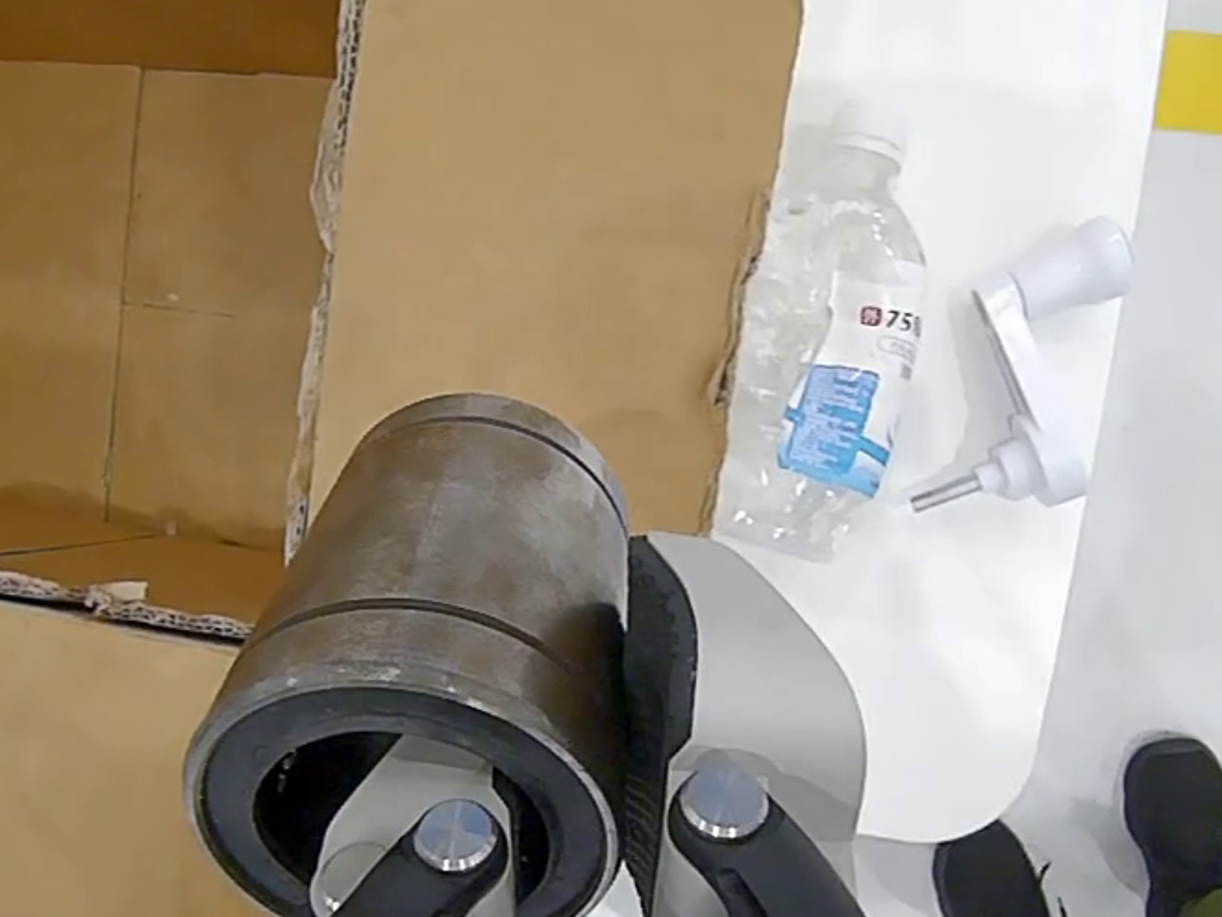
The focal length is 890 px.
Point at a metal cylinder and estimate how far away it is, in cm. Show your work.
Position in the image: (448, 597)
Edges: (252, 636), (616, 681)
Apparent span = sqrt((616 - 252)**2 + (681 - 636)**2) = 367 px
Physical span ~ 4.3 cm
Depth = focal length * physical span / apparent span = 890 * 4.3 / 367 = 10.4 cm
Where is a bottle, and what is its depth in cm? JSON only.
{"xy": [835, 291], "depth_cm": 34.9}
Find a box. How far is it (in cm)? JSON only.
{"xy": [12, 123], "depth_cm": 42.3}
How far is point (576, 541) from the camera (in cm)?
12.3
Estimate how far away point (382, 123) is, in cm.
24.5
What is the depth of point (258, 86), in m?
0.40
